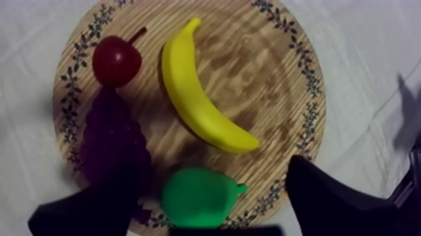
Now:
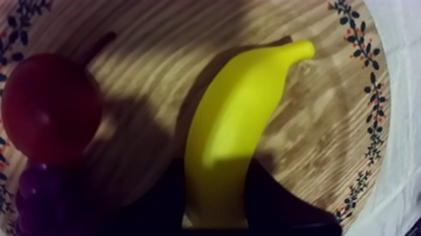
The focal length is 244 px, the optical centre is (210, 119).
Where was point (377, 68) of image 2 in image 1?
[295, 33]
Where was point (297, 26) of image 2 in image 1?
[235, 17]
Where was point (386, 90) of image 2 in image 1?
[308, 45]
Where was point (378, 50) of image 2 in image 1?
[292, 22]
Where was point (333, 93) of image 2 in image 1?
[267, 51]
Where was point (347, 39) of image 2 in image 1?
[267, 19]
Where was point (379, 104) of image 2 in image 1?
[305, 54]
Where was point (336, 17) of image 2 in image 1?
[257, 9]
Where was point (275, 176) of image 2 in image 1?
[242, 104]
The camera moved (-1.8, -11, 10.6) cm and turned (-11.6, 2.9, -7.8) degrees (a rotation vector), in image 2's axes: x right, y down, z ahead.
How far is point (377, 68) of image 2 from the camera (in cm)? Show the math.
In image 1: (295, 33)
Lens distortion: too large to triangulate
Depth by eye ≈ 15.3 cm
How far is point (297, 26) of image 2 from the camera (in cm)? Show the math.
In image 1: (235, 17)
Lens distortion: too large to triangulate
Depth by eye ≈ 13.5 cm
